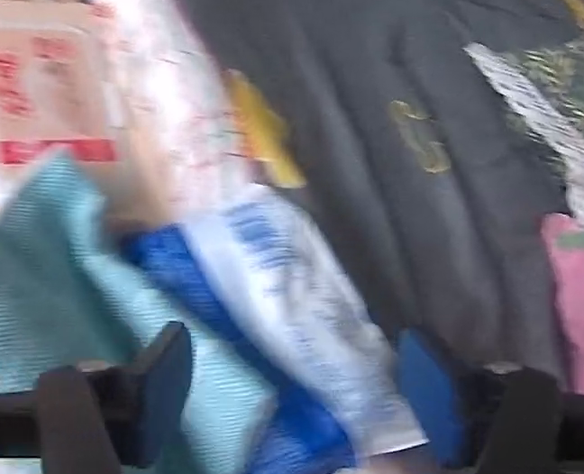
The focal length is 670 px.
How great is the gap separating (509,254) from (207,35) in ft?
0.835

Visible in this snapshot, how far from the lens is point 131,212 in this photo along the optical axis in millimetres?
291

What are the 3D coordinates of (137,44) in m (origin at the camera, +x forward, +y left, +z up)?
(0.332, 0.080, 0.098)

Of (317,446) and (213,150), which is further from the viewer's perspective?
(213,150)

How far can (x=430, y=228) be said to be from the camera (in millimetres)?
413

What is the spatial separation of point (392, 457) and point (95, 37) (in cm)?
25.5

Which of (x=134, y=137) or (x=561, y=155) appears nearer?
(x=134, y=137)

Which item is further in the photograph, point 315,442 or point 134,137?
point 134,137

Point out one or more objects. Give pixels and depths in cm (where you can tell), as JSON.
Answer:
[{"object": "blue-and-white plastic pack", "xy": [284, 287]}, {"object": "grey quilt", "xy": [338, 34], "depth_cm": 46.6}, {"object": "teal cloth", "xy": [63, 287]}]

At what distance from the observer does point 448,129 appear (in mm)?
492

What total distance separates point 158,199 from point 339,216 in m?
0.101

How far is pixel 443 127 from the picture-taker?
49.0cm

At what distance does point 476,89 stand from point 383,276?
0.881ft

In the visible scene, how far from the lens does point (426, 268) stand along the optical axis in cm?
39.2

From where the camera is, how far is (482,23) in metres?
0.635

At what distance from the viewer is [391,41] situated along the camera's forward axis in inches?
20.08

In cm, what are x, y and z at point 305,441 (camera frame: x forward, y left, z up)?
(25.9, -0.5, -8.1)

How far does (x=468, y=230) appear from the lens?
0.429 m
